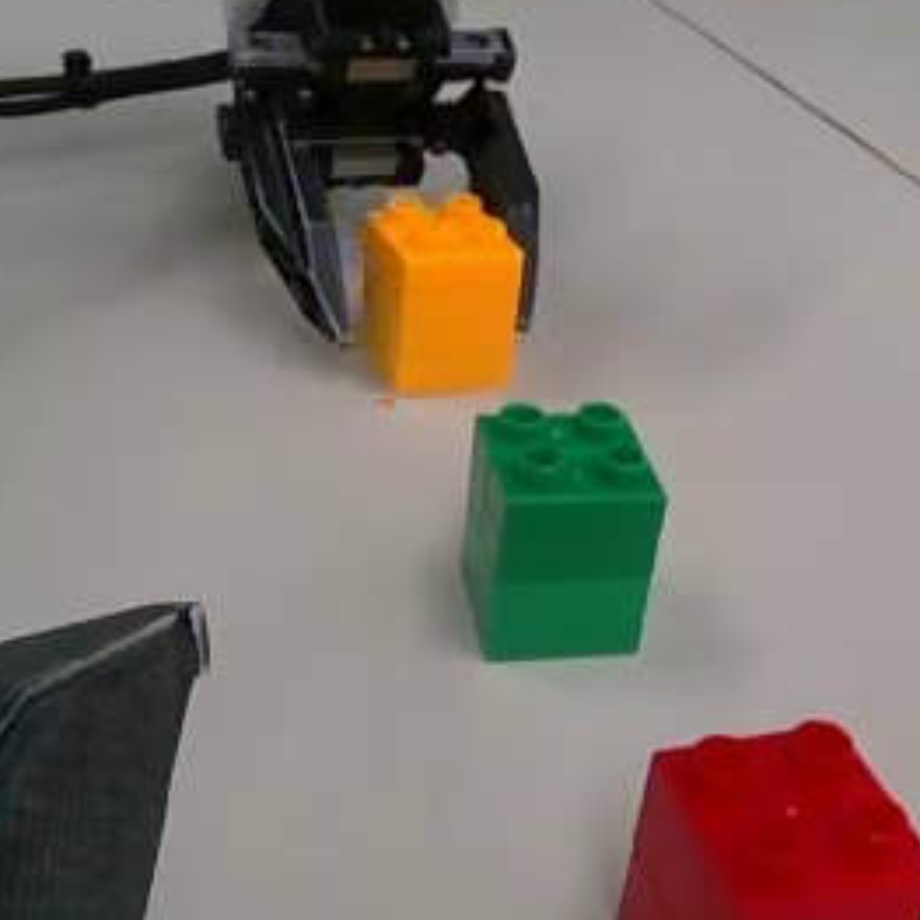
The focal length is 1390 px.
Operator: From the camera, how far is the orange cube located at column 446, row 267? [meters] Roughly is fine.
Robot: 0.32 meters
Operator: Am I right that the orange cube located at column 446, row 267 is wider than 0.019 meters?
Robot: yes
